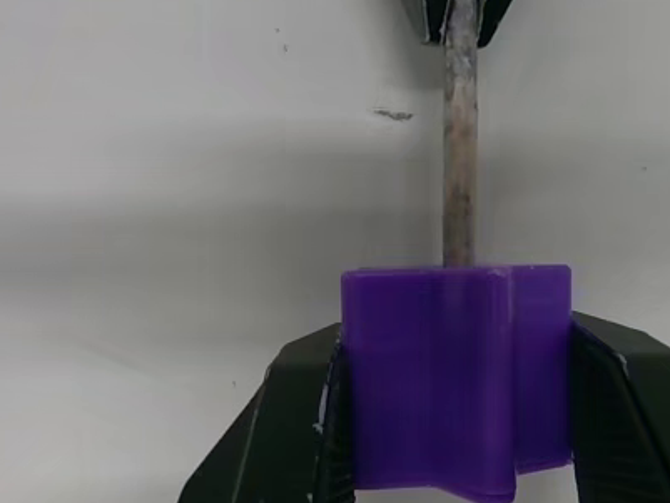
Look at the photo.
The range from the camera to the purple block at 458,380 is 0.080 m.
The camera depth at the spot at pixel 665,500 is 0.057 m.
From the camera's viewpoint, the closer of the spot at pixel 470,403 and the spot at pixel 650,137 is the spot at pixel 470,403.
